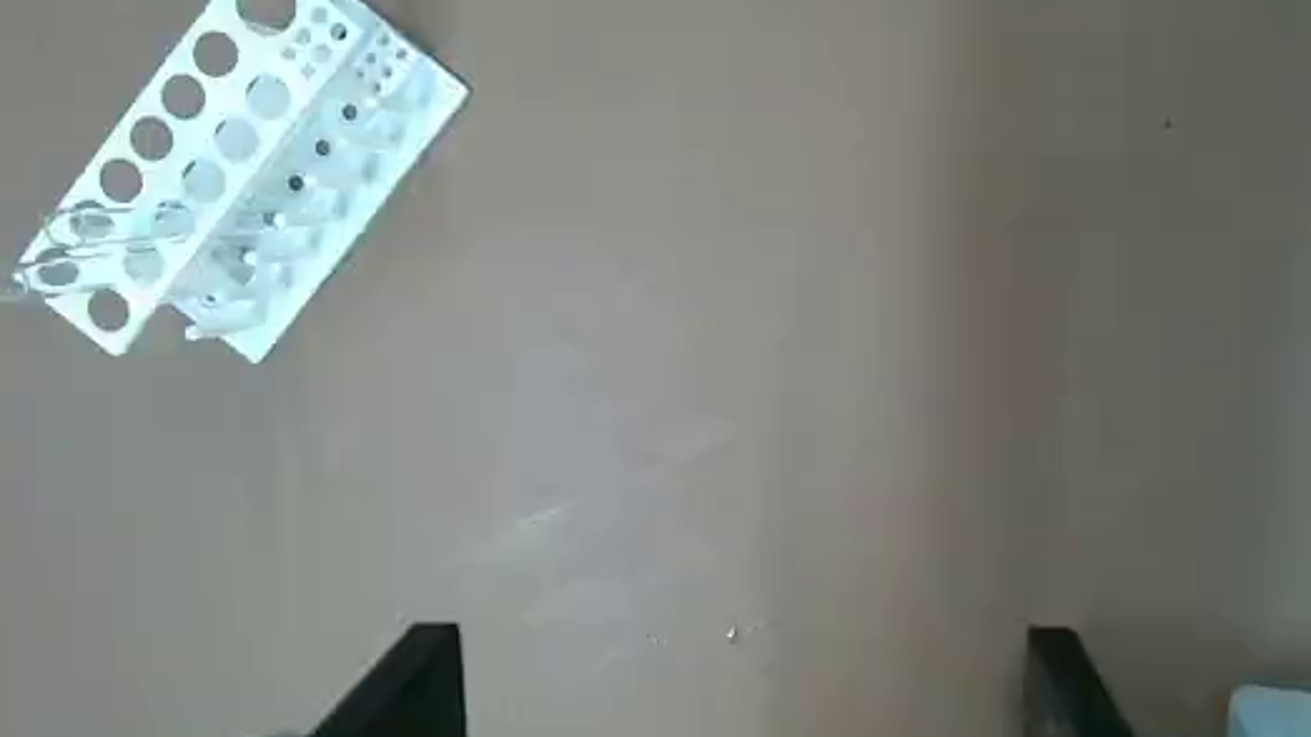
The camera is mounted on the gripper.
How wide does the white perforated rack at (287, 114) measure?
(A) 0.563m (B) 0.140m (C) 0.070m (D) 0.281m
B
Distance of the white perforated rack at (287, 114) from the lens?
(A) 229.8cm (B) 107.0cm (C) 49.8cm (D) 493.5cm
C
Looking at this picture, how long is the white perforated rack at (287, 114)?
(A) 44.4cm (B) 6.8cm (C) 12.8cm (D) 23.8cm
D
